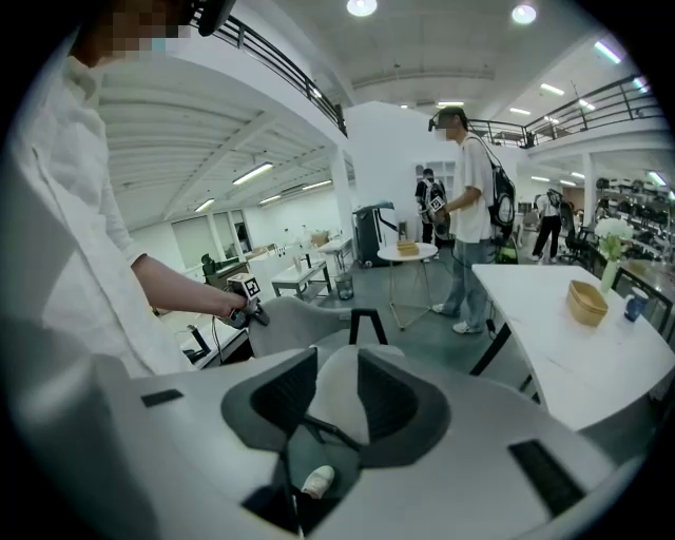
(1) Compared with the chair seen at (307, 322), is the person seen at (469, 212) closer to the camera? Yes or no?
Solution: No.
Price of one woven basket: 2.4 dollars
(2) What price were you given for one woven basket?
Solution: 2.4 dollars
(3) please estimate depth for the round side table seen at (424, 251)
Give it in m. Just the number.
Solution: 1.15
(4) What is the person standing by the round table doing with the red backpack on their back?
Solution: The backpack is black, not red.
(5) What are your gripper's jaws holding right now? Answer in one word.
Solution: Nothing
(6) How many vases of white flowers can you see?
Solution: I can see one vase of white flowers.
